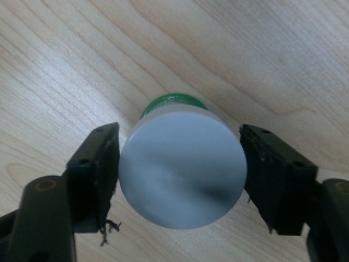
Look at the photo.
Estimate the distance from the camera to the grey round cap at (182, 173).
6.3 cm
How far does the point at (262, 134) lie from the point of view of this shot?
8.8 cm
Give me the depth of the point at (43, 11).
10.8 cm
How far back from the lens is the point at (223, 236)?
14.5 cm
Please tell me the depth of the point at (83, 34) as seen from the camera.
11.2 cm
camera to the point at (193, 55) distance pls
11.7 cm
